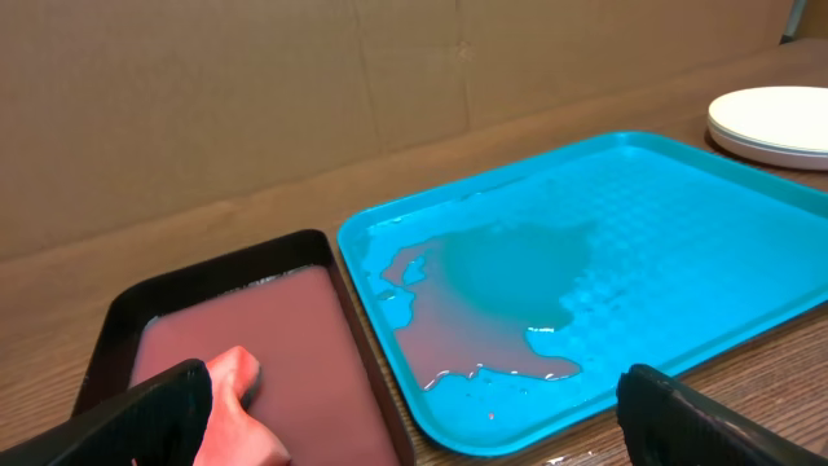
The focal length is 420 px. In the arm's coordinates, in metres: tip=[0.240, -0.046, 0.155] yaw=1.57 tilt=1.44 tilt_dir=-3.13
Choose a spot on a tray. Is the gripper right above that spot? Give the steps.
Tray: at (625, 251)
Spot straight below the gripper: below the picture
Offset right in the picture ≈ 0.167 m
Offset up in the picture ≈ 0.238 m
Picture right, in the arm's axes = (cos(yaw), sin(yaw)) = (cos(1.57), sin(1.57)) = (0.001, 1.000)
Picture up, in the arm's axes = (-sin(yaw), cos(yaw)) = (-1.000, 0.001)
Move = offset right · picture right + offset up · picture up = 0.167 · (0.001, 1.000) + 0.238 · (-1.000, 0.001) = (-0.238, 0.167) m
New position = tip + move = (0.240, -0.046) + (-0.238, 0.167) = (0.002, 0.121) m
Distance to move = √((-0.238)² + 0.167²) = 0.291 m
Lined up (within 0.02 m)? 0.291 ≥ 0.02, so no
